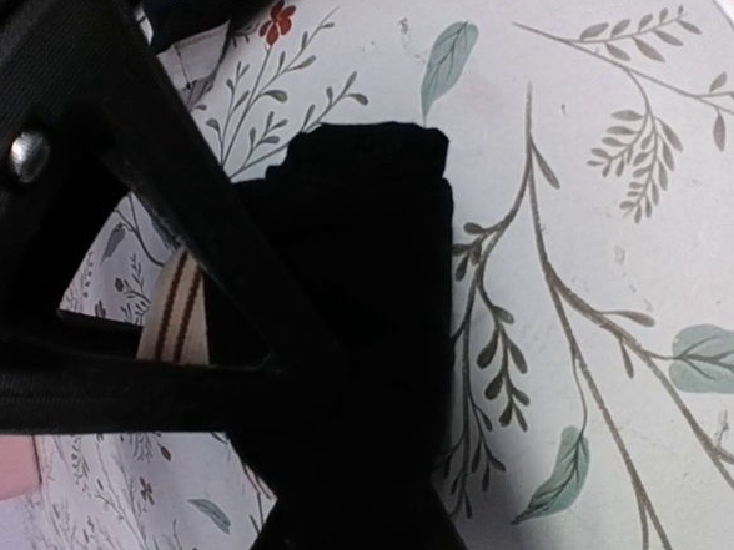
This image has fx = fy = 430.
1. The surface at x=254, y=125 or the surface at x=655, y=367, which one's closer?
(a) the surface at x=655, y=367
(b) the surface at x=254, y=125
a
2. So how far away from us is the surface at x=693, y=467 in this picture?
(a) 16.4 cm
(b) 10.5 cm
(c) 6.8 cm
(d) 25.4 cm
c
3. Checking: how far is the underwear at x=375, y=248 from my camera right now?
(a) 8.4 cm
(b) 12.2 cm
a
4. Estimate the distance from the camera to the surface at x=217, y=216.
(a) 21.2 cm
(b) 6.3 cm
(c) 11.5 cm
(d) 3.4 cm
b
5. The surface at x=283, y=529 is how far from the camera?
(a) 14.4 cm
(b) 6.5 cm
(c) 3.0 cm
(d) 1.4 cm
b
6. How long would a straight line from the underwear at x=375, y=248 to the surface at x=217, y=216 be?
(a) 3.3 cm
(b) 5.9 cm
a
